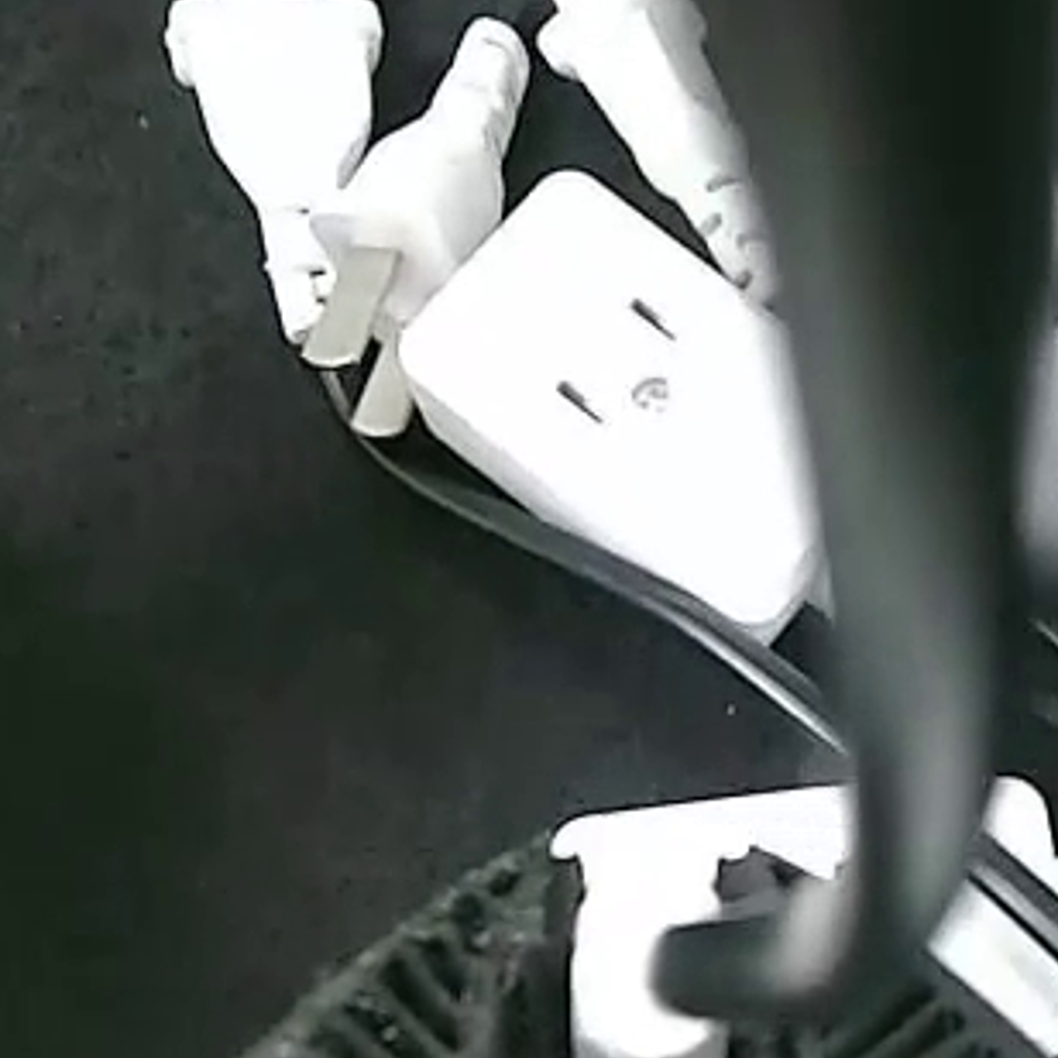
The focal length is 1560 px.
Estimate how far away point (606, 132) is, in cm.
19.3
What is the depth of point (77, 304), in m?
0.194
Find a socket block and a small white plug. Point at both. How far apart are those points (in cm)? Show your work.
Socket block: pixel (609, 372), depth: about 16.5 cm
Small white plug: pixel (657, 953), depth: about 12.1 cm
Gap across the image: about 5.5 cm
Depth gap = 16.5 - 12.1 = 4.4 cm
Distance = sqrt(gap across the image^2 + depth gap^2) = sqrt(5.5^2 + 4.4^2) = 7.0 cm
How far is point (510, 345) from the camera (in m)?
0.167
